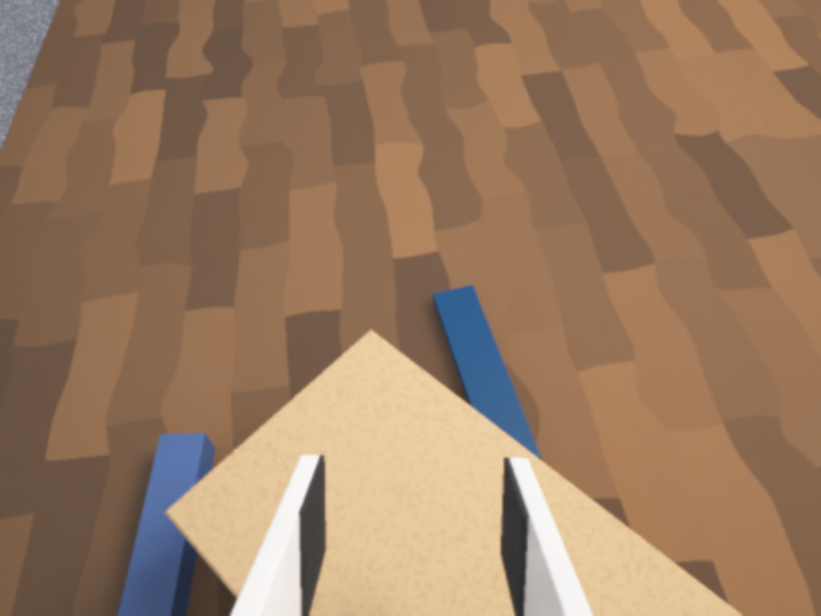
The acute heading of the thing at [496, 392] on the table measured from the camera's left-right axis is 76 degrees.
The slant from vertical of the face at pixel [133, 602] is 90 degrees.
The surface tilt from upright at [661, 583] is 90 degrees.
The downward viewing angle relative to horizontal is 54 degrees.
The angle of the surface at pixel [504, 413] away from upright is 90 degrees.
